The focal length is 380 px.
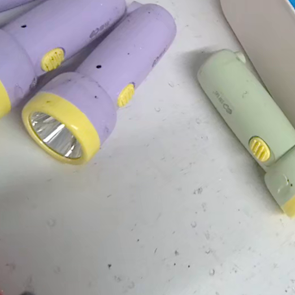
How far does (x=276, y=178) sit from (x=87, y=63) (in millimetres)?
141

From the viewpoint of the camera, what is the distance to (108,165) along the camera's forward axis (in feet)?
0.844

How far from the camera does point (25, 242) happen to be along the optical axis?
23.2 cm

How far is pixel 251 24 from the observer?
0.292 meters

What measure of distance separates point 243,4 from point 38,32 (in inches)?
6.23

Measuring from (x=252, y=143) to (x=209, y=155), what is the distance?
3.3cm

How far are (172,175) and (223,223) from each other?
0.148 feet

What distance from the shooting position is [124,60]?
0.247m

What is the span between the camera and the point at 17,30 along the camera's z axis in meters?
0.235

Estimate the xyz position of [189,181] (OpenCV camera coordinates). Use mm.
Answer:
(30, 20, 265)

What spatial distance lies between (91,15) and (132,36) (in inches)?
1.22

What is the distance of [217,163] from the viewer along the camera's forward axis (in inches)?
10.84

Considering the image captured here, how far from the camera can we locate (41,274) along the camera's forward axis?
227mm

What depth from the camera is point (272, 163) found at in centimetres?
25.3

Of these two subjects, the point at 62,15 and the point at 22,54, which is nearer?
the point at 22,54

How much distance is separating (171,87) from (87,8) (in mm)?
80

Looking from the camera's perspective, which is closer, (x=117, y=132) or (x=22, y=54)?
(x=22, y=54)

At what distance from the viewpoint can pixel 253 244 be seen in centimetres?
25.7

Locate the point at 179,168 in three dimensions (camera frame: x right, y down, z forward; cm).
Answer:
(2.4, 1.2, 26.7)

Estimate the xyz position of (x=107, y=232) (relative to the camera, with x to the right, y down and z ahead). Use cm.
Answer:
(-2.1, 4.5, 24.2)
